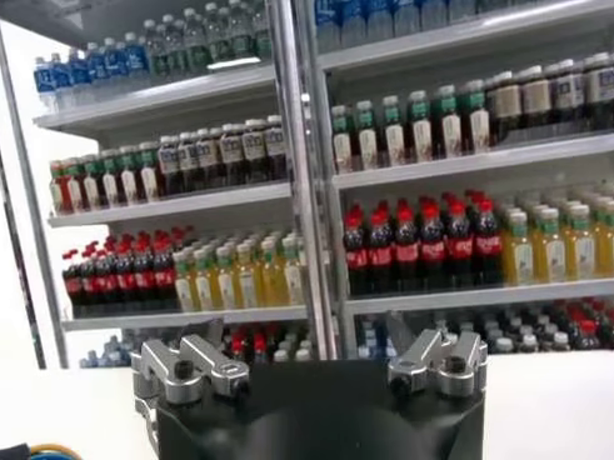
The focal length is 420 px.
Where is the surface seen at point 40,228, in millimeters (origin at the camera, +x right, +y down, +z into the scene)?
(-1424, -10, 2164)

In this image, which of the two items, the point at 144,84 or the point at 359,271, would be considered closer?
the point at 359,271

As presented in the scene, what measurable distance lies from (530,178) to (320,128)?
740mm

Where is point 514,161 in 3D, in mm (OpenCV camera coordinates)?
(536, -176, 1083)

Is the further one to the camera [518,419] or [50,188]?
[50,188]

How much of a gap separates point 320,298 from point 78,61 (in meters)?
1.129

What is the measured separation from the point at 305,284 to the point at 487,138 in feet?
2.046

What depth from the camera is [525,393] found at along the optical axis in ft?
1.718

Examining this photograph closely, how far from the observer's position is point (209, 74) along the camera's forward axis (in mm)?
1290

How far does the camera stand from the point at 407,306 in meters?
1.160

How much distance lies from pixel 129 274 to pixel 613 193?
1.467 m

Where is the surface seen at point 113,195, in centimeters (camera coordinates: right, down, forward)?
(-64.8, -11.5, 136.5)

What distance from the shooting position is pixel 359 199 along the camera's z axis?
145.5cm

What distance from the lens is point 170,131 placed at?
1610 mm

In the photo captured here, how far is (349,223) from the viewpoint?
1.186 meters

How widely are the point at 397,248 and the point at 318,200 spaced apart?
27.0cm

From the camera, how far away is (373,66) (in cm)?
123.9

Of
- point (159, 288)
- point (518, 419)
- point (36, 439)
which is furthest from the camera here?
point (159, 288)

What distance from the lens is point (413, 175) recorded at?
3.779 feet

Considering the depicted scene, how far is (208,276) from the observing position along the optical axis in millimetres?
1295

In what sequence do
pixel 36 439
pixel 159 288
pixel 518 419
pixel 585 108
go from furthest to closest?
pixel 159 288 → pixel 585 108 → pixel 36 439 → pixel 518 419

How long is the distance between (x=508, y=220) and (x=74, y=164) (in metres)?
1.379
